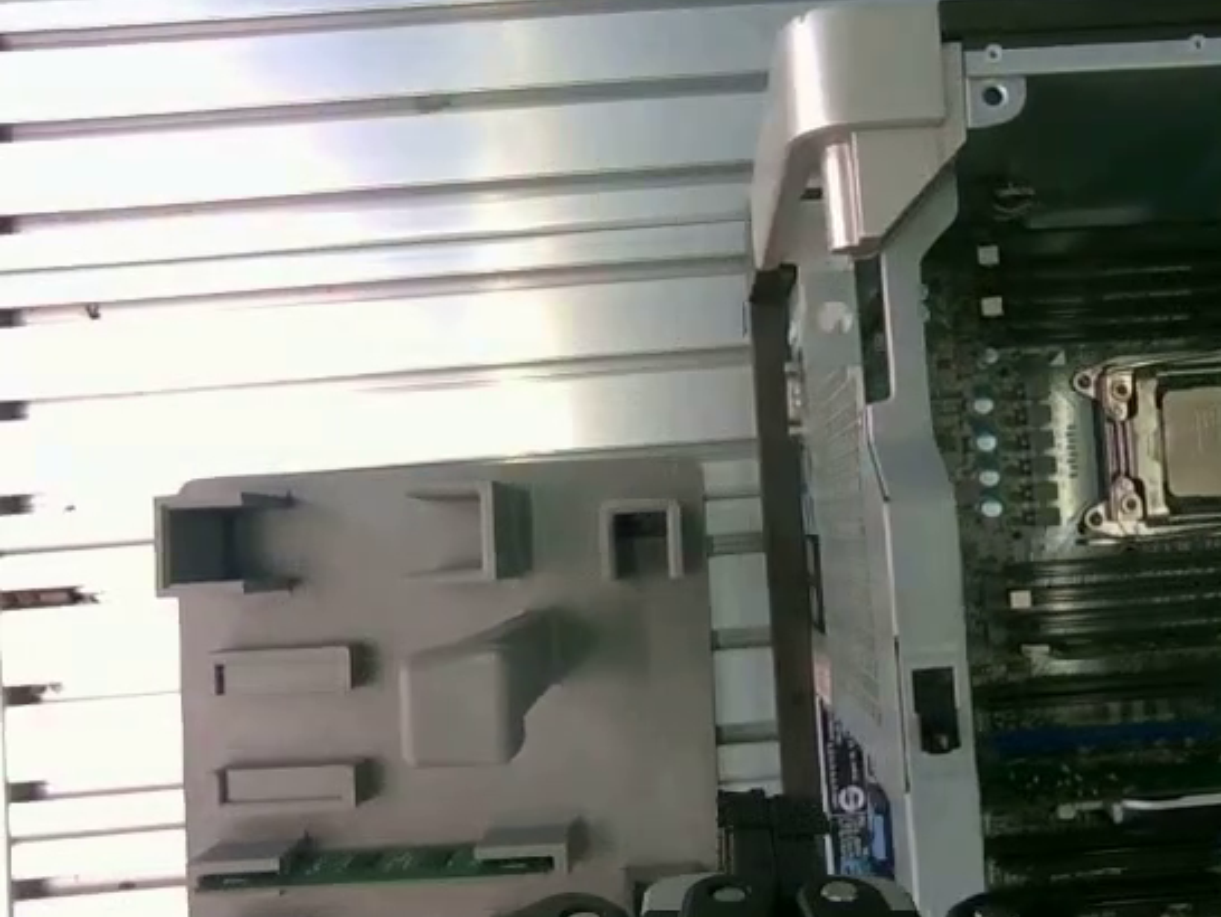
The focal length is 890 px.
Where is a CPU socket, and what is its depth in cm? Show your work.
Position in the image: (1204, 430)
Edges: (1194, 352), (1207, 531)
Size in the image = √((1207 - 1194)² + (531 - 352)²) = 179 px
Actual size ≈ 7.3 cm
Depth = focal length × actual size / size in the image = 890 × 7.3 / 179 = 36.3 cm
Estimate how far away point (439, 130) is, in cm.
37.5
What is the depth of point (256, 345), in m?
0.371
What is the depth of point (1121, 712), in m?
0.356
